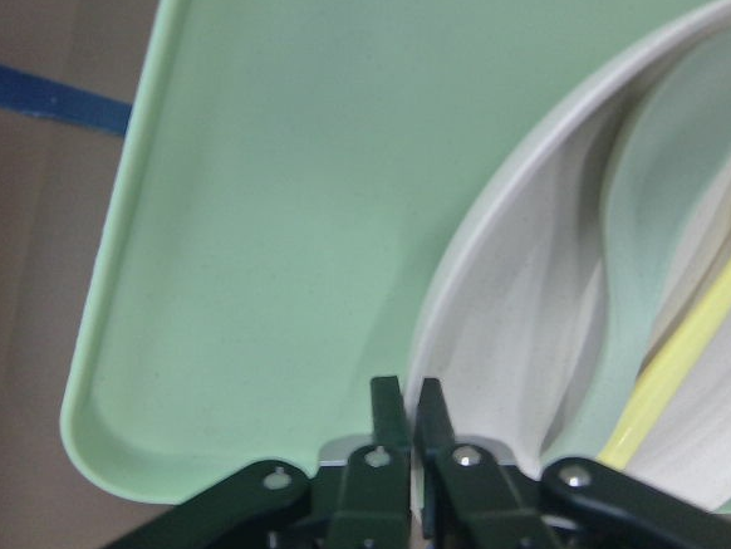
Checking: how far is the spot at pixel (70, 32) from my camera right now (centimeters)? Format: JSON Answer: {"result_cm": 14}
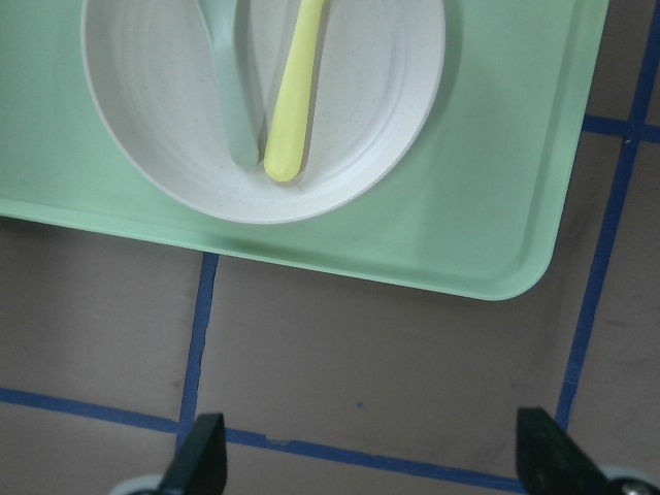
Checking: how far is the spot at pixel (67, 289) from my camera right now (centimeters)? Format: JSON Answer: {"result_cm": 31}
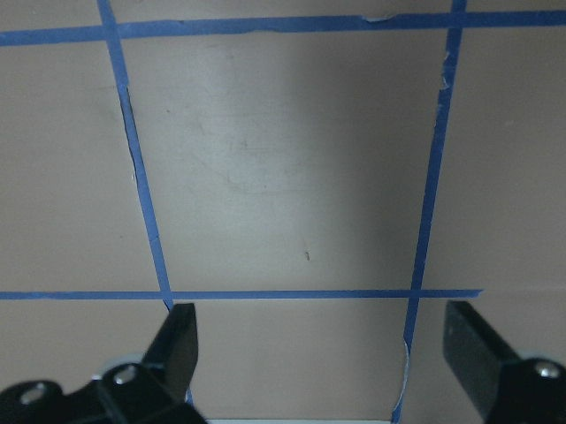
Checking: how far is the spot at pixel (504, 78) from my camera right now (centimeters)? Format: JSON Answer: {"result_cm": 30}
